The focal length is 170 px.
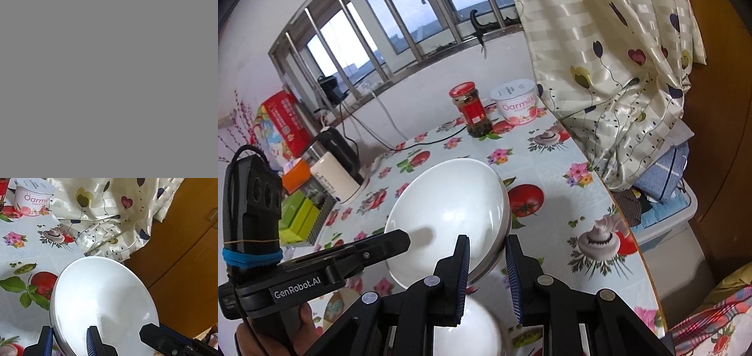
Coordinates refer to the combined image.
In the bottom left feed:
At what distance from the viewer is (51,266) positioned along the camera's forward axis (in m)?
0.352

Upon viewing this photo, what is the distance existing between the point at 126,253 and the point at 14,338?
19.39 inches

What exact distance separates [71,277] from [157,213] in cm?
89.2

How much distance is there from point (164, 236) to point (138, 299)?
2.769 feet

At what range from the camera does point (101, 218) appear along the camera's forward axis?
2.009 ft

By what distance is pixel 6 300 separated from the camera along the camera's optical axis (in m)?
0.240

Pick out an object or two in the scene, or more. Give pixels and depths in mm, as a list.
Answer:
- white bowl [103, 306]: 177 mm
- yogurt tub [33, 195]: 384 mm

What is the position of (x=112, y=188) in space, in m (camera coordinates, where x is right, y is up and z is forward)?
(0.026, 0.292, 0.611)

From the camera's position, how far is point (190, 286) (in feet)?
2.887

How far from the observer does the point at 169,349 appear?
13.2cm

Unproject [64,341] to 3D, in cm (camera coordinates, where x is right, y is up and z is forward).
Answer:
(-2.8, -4.9, 10.6)

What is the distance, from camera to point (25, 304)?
259mm

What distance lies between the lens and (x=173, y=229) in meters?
0.909

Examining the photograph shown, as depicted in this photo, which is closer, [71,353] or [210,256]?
[71,353]

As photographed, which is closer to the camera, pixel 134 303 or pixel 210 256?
pixel 134 303

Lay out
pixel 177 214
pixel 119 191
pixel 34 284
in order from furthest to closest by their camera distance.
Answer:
pixel 177 214 → pixel 119 191 → pixel 34 284

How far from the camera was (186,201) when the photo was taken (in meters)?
0.836

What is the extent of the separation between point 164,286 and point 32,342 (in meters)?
0.869
